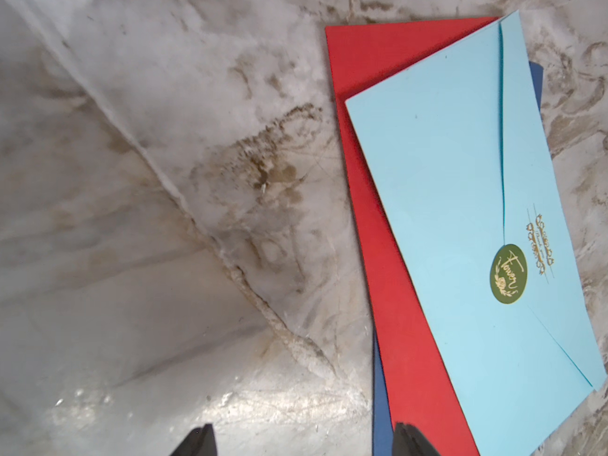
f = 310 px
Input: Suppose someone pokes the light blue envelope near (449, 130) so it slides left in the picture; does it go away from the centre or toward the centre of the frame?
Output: Toward the centre
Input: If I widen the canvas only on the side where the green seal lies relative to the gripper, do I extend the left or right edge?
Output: Right
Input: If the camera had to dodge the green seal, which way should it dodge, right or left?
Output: Left
